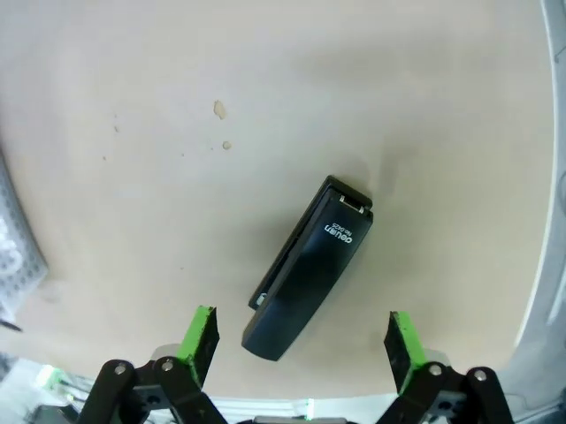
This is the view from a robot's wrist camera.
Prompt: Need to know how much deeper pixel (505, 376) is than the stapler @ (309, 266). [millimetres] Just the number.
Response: 1135

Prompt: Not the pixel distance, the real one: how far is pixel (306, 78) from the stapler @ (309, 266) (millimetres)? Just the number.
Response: 106

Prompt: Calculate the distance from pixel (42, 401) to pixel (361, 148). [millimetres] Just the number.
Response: 925

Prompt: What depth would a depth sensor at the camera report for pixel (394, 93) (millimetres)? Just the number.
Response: 165

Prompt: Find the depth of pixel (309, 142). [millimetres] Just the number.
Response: 185

